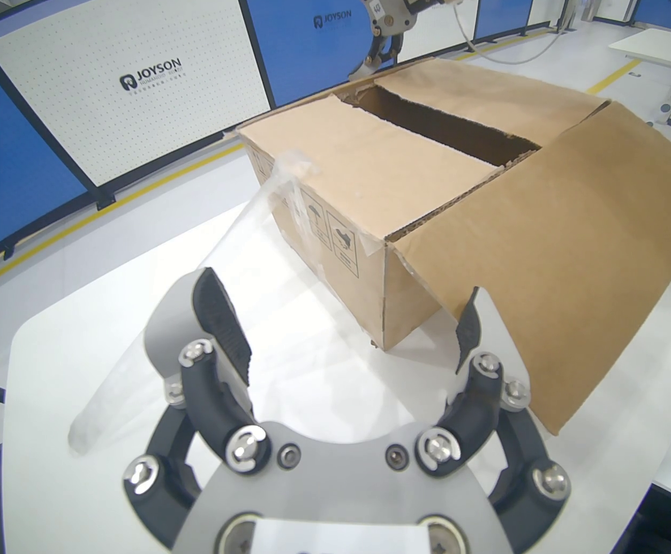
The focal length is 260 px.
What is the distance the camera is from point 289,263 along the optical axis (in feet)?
1.20

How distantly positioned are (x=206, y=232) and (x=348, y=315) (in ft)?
0.95

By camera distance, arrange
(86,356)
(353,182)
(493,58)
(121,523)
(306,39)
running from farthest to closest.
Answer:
(493,58), (306,39), (86,356), (121,523), (353,182)

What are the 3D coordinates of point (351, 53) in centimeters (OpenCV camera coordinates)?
(14.4, -211.9, 233.3)

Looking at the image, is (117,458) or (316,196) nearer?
(316,196)

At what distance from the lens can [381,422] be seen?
0.23 m

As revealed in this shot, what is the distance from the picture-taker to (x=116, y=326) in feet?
1.12

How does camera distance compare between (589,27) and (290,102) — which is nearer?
(290,102)

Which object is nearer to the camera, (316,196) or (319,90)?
(316,196)

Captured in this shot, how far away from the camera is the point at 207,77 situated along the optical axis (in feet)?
5.98

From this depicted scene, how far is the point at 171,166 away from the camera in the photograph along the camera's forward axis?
6.834 feet

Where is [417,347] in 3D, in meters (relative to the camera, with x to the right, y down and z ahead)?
(0.087, 0.075, 0.268)

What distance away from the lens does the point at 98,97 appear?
152.3 centimetres

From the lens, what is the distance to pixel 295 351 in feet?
0.94

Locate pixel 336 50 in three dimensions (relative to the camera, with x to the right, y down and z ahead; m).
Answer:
(-0.003, -2.054, 2.230)

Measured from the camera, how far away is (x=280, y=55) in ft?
6.60

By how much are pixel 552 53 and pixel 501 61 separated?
0.95 m

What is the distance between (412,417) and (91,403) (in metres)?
0.35

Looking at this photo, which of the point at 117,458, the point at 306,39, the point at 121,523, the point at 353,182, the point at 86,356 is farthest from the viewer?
the point at 306,39

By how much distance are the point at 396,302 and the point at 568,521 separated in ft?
0.71

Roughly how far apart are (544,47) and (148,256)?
17.684ft

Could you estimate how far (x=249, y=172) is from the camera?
1.86 metres

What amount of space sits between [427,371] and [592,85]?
3842mm
